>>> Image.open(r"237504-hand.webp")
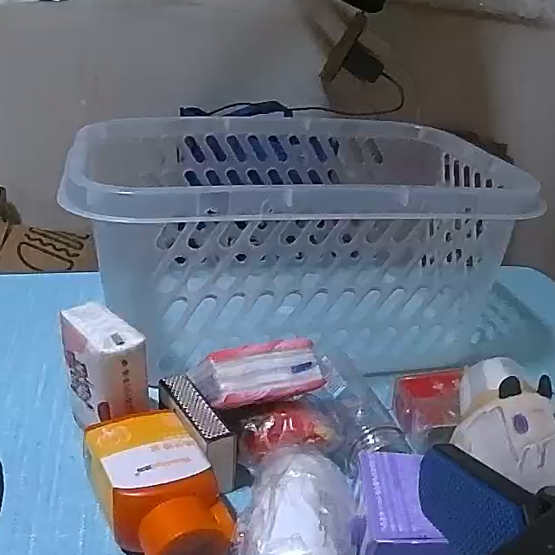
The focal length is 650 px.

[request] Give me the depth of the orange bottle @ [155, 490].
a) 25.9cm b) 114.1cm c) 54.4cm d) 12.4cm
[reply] a) 25.9cm
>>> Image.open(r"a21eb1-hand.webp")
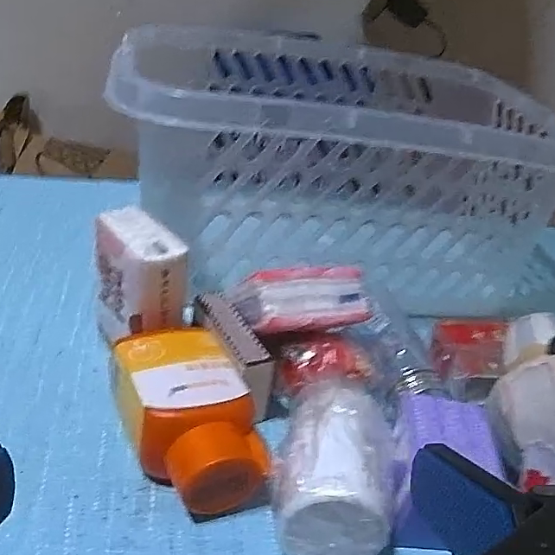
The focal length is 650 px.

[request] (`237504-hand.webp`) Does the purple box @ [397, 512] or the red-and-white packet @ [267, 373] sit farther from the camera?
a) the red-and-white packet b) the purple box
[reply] a) the red-and-white packet
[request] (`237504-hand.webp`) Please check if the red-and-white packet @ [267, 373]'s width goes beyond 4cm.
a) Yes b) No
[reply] b) No
